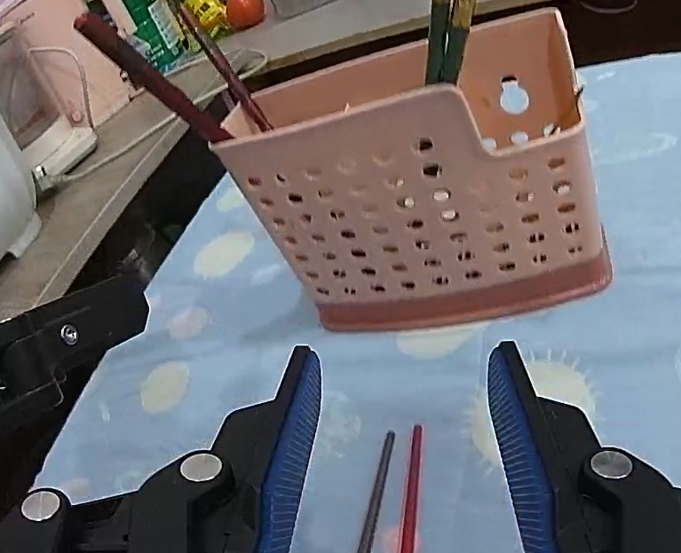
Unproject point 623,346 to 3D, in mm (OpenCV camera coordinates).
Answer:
(141, 38, 251)

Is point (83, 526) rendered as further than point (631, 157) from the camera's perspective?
No

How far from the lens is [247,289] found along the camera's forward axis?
16.76 inches

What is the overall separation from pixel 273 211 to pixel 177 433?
164 millimetres

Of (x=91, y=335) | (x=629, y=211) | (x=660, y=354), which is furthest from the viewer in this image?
(x=629, y=211)

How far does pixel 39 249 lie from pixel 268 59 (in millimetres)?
430

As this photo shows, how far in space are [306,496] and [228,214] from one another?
1.068ft

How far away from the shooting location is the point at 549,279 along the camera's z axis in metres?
0.28

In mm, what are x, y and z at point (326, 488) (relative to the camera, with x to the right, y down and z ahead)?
(-9, 111, 273)

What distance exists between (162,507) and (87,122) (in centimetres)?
81.5

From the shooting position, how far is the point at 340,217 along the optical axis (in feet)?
0.94

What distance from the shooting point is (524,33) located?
247 mm

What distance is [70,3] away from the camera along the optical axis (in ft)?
2.24

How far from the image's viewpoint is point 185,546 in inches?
2.59

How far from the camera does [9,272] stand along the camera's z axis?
0.50 metres

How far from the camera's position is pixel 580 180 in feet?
0.79

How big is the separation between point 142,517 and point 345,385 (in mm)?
252

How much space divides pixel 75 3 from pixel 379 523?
2.639 feet

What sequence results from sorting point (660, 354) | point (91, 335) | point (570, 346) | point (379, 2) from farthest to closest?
point (379, 2) → point (570, 346) → point (660, 354) → point (91, 335)

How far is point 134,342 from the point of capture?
0.44m

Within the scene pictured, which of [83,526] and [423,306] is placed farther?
[423,306]

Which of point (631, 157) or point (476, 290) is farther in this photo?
point (631, 157)

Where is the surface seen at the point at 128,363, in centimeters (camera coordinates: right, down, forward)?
(-17.2, 7.2, 42.0)
